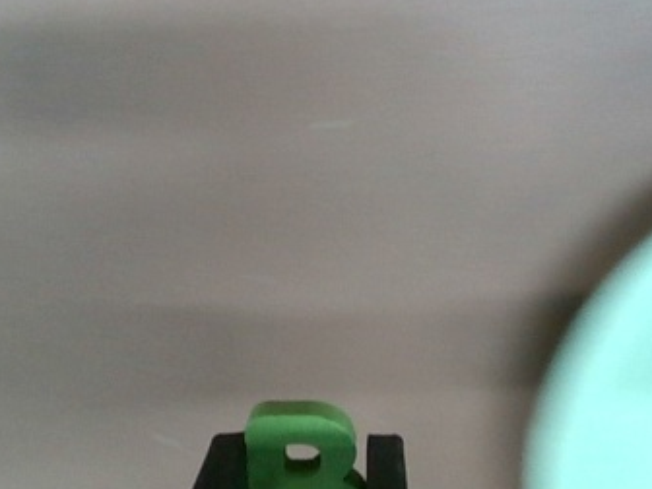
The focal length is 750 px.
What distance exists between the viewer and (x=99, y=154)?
0.719 feet

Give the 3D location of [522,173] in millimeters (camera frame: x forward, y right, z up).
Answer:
(215, 57, 21)

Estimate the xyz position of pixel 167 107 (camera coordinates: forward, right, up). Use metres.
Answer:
(0.214, -0.045, 0.039)

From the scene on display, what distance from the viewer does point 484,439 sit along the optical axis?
242 millimetres

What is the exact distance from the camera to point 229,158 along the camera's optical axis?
21.8cm

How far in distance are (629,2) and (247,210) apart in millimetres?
122

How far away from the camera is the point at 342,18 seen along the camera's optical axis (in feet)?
0.669

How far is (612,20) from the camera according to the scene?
0.657 ft

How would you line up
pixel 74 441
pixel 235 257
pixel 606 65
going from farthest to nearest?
1. pixel 74 441
2. pixel 235 257
3. pixel 606 65

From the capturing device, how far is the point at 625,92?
20.6 cm

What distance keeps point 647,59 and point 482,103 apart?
4.7 cm

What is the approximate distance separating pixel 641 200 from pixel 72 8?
17.1cm

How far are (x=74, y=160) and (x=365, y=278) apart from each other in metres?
0.092

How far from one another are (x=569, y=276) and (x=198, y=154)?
116mm

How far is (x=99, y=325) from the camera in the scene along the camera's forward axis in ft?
0.776

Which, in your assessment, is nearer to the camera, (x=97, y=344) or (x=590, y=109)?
(x=590, y=109)

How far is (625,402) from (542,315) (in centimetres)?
3.8

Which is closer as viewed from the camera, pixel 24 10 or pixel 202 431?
pixel 24 10

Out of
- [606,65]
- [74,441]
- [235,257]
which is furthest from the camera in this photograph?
[74,441]

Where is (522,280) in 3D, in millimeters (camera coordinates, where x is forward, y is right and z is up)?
(225, 59, -11)

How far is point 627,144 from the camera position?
211 mm

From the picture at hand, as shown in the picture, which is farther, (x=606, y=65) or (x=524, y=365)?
(x=524, y=365)

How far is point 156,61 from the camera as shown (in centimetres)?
21.0
